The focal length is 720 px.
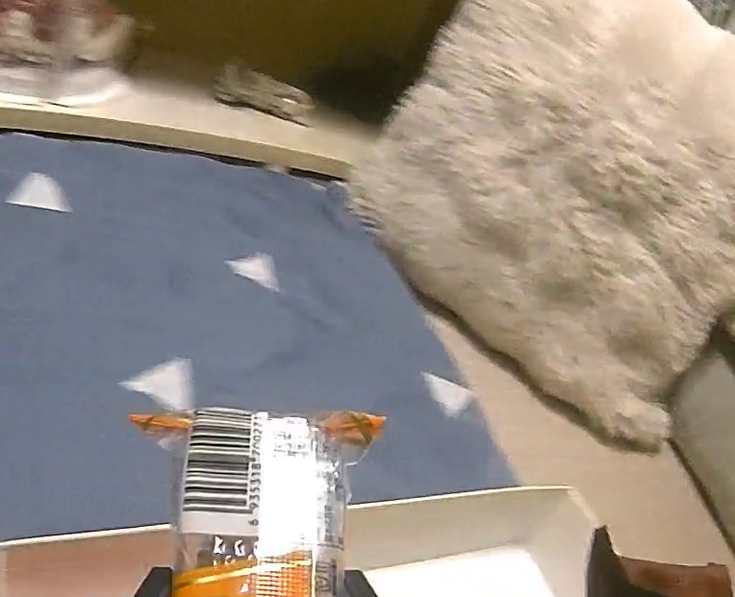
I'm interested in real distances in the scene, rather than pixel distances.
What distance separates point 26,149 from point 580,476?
478 millimetres

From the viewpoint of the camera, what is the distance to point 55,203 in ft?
1.441

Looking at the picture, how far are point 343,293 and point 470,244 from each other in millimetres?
118

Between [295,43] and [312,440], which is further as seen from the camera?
[295,43]

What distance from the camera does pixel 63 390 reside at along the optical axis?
0.333 metres

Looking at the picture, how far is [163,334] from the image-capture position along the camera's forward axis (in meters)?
0.398

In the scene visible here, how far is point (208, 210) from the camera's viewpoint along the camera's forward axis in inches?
20.24

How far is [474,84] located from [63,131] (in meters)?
0.326

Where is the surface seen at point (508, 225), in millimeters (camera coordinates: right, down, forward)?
(110, -58, 552)

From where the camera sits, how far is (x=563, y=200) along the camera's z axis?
54.0cm

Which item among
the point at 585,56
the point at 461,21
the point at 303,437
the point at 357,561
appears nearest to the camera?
the point at 303,437

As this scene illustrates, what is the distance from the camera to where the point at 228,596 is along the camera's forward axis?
0.406ft

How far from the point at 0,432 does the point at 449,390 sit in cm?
29.9

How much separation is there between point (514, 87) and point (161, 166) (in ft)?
0.918

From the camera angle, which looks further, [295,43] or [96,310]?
[295,43]

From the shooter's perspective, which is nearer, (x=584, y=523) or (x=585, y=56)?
(x=584, y=523)

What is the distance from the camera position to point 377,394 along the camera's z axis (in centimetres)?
44.9

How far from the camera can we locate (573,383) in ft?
1.868

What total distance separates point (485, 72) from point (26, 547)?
1.588 ft

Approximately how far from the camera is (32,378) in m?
0.328

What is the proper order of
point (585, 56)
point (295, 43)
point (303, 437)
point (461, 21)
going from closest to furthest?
point (303, 437) < point (585, 56) < point (461, 21) < point (295, 43)

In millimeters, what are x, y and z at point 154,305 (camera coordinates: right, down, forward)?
(-125, 2, 413)

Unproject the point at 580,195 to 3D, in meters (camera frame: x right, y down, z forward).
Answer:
(0.164, -0.082, 0.536)
